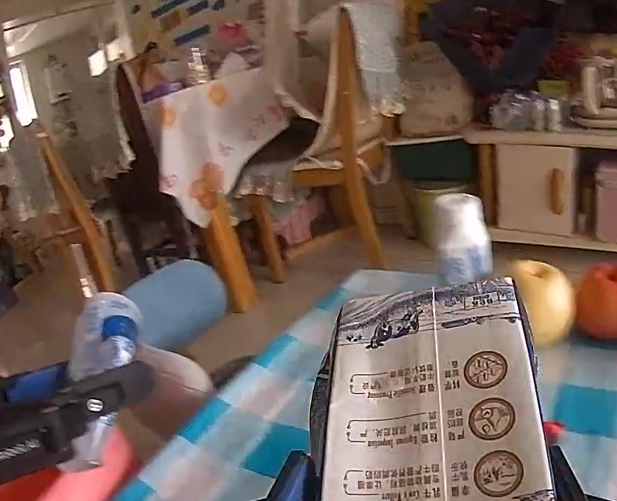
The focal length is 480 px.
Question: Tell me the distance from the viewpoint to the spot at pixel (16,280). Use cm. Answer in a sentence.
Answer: The camera is 305.5 cm from the spot at pixel (16,280).

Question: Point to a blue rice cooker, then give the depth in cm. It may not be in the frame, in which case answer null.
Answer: null

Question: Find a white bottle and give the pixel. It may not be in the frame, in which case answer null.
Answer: (464,240)

